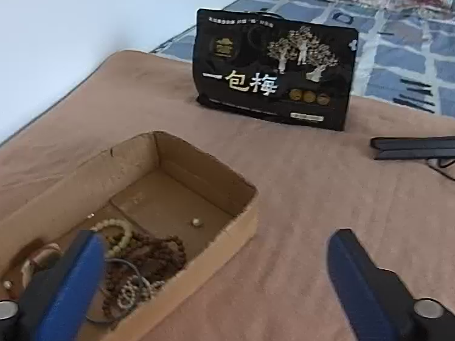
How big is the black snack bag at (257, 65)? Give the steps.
Actual size: about 23.3 cm
Opposite edges: (192, 54), (352, 81)
Size in the image = sqrt((352 - 192)^2 + (81 - 54)^2) = 162 px
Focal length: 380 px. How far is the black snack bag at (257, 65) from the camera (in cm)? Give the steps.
Depth = focal length * actual size / size in the image = 380 * 23.3 / 162 = 54.7 cm
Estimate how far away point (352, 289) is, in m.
0.093
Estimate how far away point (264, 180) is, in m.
0.449
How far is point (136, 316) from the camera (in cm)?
25.6
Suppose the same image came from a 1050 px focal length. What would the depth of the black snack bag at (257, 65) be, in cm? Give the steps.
Depth = focal length * actual size / size in the image = 1050 * 23.3 / 162 = 151.0 cm
